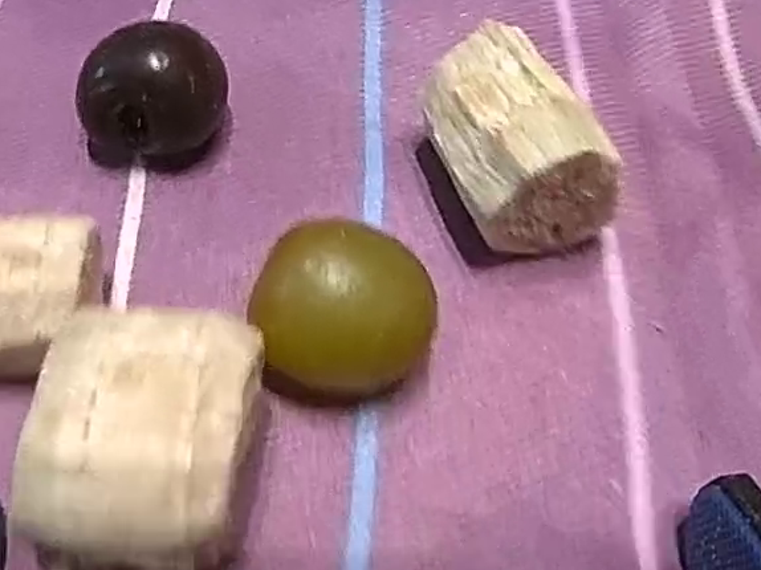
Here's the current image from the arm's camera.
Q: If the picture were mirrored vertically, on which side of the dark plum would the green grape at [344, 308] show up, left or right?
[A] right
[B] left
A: [A]
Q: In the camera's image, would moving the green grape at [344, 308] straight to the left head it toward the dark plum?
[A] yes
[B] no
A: [A]
